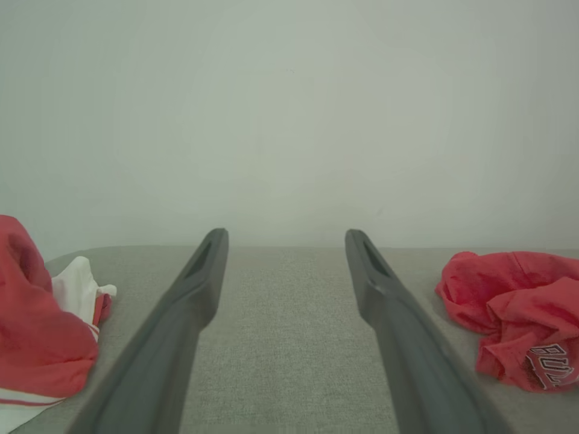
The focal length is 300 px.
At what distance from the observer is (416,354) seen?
0.06 metres

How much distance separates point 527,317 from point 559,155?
0.64m

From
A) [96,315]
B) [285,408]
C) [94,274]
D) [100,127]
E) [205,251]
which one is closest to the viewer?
[205,251]

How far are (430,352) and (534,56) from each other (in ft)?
2.54

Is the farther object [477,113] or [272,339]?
[477,113]

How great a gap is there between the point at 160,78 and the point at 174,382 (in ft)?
1.86

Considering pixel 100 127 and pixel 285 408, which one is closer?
pixel 285 408

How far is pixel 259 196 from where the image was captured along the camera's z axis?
1.995ft

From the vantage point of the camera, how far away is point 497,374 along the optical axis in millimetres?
246

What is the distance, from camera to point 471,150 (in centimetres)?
63.4

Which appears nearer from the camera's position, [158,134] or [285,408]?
[285,408]

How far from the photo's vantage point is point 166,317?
71mm

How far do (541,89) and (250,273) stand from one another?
69.9 cm

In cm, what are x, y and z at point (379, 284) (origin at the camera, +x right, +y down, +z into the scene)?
(2.5, 1.9, 8.1)

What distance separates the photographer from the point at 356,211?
64.8 cm

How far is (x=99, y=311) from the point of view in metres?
0.27

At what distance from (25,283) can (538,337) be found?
0.39m

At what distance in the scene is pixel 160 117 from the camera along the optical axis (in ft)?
1.75

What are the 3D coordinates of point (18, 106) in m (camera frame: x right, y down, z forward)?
(-0.488, -0.201, 0.492)

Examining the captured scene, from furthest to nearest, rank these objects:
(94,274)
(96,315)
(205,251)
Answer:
(94,274), (96,315), (205,251)

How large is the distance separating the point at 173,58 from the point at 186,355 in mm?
562

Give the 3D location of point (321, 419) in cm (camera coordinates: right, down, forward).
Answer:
(2.4, 15.3, 21.2)

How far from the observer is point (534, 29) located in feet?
1.85
